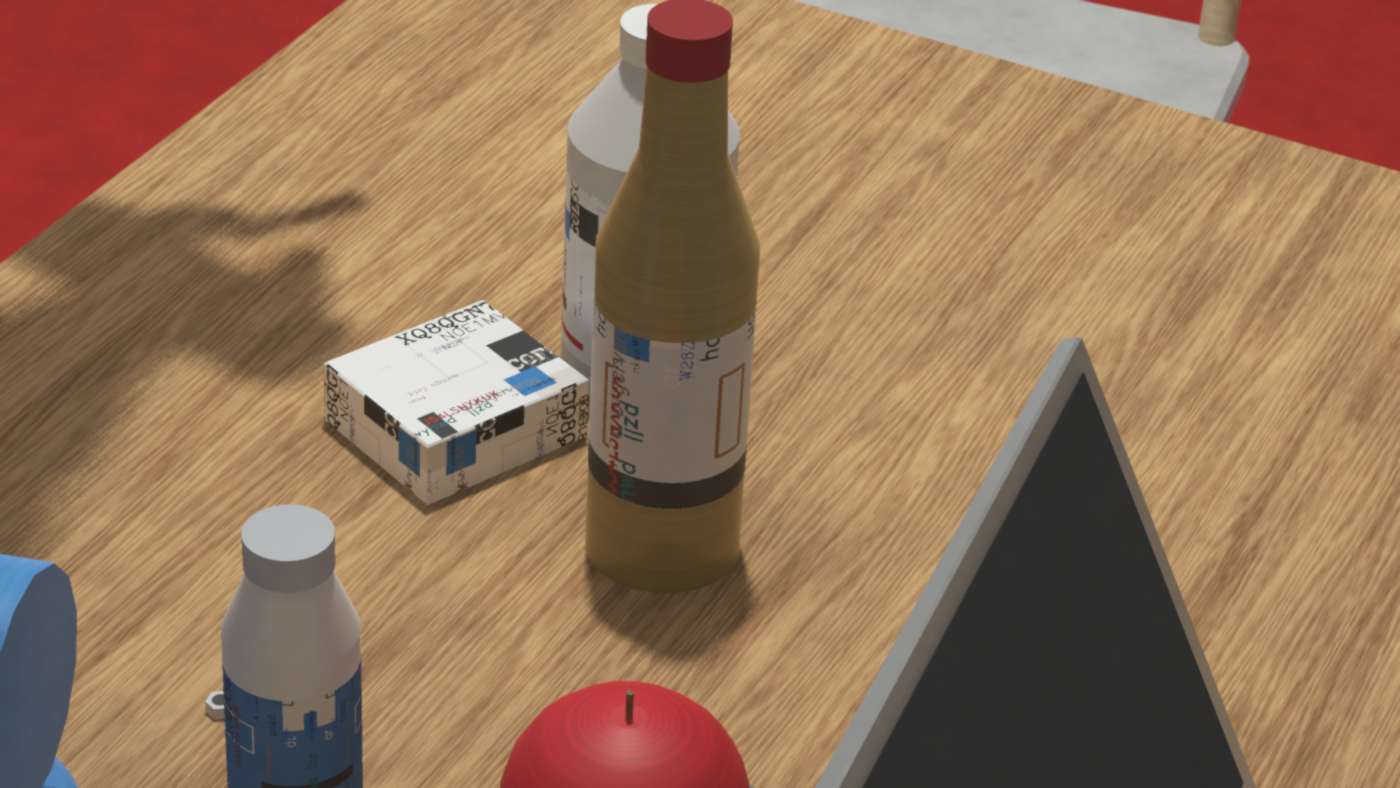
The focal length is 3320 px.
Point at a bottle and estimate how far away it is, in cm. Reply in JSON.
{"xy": [673, 325], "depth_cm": 119.4}
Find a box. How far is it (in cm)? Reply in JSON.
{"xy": [455, 401], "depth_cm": 131.0}
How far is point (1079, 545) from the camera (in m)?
1.069
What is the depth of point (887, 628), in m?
1.253
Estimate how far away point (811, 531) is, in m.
1.300
